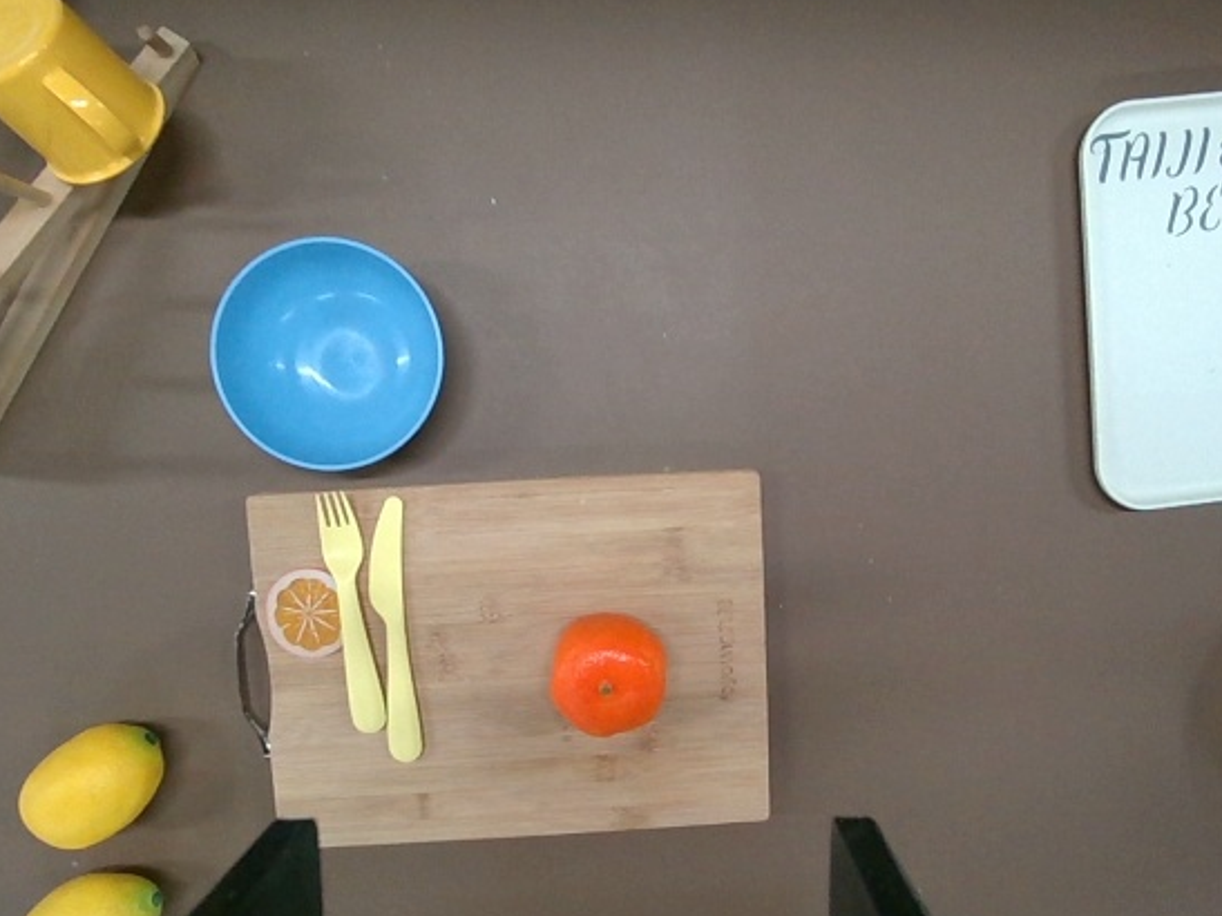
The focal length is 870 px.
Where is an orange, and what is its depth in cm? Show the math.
Position in the image: (606, 673)
Opposite edges: (608, 613), (608, 736)
Size in the image = 736 − 613 = 123 px
Physical size ≈ 7.4 cm
Distance = focal length × physical size / size in the image = 870 × 7.4 / 123 = 52.3 cm
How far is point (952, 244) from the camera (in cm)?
56.5
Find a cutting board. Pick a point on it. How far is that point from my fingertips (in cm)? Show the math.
Where the fingertips would meet: pixel (578, 837), depth ≈ 16.4 cm
Cutting board: pixel (508, 724), depth ≈ 56.9 cm
Ahead = object depth − fingertip depth = 56.9 − 16.4 = 40.5 cm
Right of the fingertips ≈ -7.1 cm
Down from the fingertips ≈ 7.9 cm
Distance = √(ahead² + right² + down²) = √(40.5² + (-7.1)² + 7.9²) = 41.9 cm
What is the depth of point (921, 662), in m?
0.590
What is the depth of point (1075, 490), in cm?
58.3
